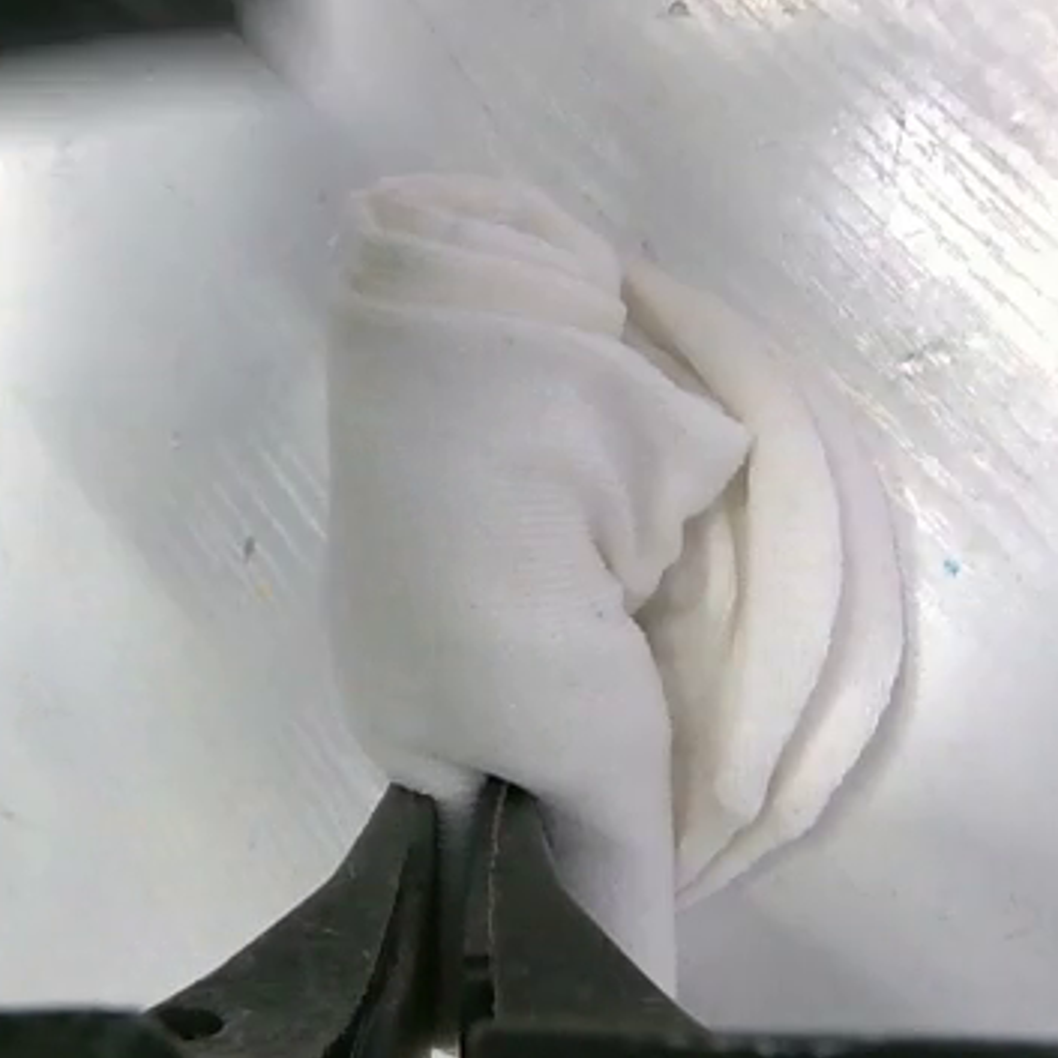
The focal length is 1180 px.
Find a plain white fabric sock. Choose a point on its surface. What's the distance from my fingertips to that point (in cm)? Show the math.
Where the fingertips would meet: pixel (464, 809), depth ~ 14.9 cm
Plain white fabric sock: pixel (618, 579), depth ~ 13.6 cm
Ahead = object depth - fingertip depth = 13.6 - 14.9 = -1.3 cm
Right of the fingertips ~ 1.8 cm
Down from the fingertips ~ -2.8 cm
Straight-line distance = sqrt(ahead**2 + right**2 + down**2) = sqrt((-1.3)**2 + 1.8**2 + (-2.8)**2) = 3.6 cm
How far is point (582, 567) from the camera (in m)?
0.132
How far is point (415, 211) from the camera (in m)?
0.139
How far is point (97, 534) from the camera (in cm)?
20.3
